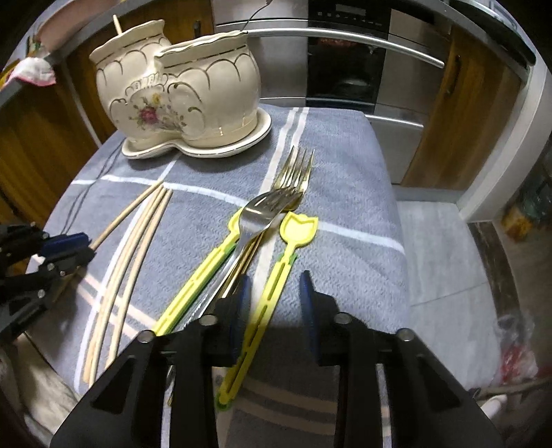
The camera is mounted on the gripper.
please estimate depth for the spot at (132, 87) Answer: Around 12.2 centimeters.
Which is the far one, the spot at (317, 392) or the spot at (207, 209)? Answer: The spot at (207, 209).
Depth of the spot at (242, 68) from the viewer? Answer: Around 12.8 centimeters.
